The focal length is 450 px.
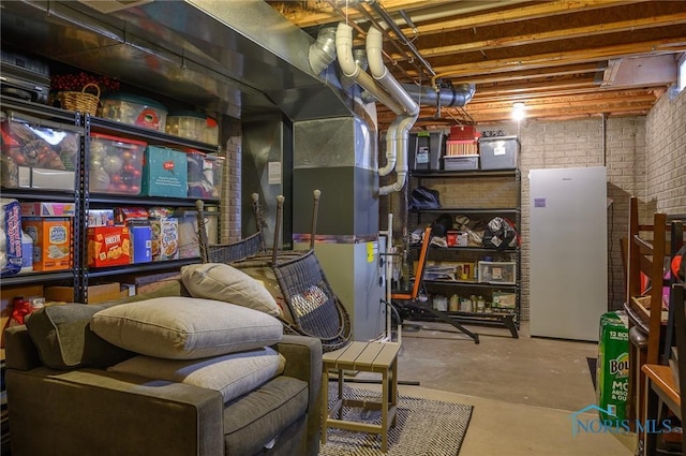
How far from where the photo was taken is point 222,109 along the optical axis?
3844 millimetres

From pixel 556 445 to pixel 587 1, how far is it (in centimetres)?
250

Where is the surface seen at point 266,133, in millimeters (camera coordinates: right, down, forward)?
(-716, -882, 4191)

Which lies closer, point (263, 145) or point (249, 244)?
point (249, 244)

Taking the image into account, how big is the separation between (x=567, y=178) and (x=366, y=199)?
7.89 feet

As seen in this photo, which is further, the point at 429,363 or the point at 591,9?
the point at 429,363

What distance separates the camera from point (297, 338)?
2.22m

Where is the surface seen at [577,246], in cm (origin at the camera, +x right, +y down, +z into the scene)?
(255, 20, 488)

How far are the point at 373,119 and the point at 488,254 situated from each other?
8.39 feet

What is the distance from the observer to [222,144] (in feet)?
13.4

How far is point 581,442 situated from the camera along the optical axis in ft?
8.23

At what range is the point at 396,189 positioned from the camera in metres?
4.54

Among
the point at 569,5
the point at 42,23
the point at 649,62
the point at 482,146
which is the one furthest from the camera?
the point at 482,146

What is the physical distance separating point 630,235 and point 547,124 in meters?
3.44

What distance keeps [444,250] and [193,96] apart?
377 centimetres

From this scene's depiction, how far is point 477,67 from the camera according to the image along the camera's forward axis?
375 centimetres

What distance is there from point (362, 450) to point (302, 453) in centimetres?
46

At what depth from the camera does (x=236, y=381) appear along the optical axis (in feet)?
5.79

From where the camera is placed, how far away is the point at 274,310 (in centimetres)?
217

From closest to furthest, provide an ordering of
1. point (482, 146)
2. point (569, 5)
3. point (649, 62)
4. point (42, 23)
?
1. point (42, 23)
2. point (569, 5)
3. point (649, 62)
4. point (482, 146)

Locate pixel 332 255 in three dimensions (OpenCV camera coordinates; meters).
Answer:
(-0.09, 0.24, 3.83)

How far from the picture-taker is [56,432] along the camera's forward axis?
1618 mm

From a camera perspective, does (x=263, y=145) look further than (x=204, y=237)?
Yes
